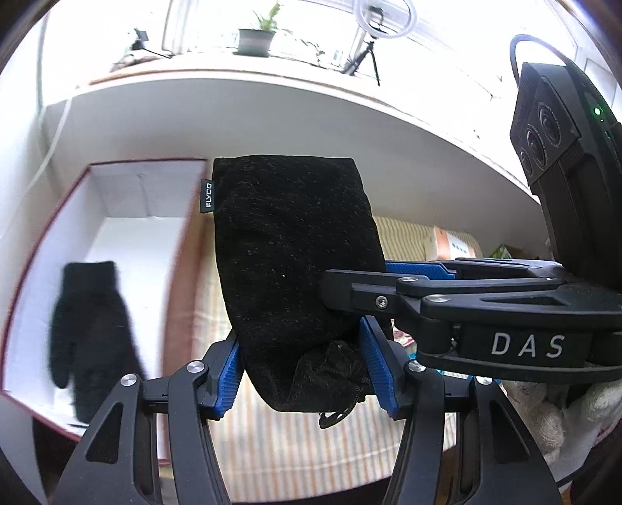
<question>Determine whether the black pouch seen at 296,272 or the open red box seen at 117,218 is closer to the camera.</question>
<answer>black pouch</answer>
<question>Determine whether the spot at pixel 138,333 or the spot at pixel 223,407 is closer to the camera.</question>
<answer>spot at pixel 223,407</answer>
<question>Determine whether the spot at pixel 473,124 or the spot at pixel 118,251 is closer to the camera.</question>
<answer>spot at pixel 118,251</answer>
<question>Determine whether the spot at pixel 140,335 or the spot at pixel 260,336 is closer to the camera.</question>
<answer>spot at pixel 260,336</answer>
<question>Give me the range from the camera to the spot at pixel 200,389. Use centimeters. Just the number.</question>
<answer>6.7</answer>
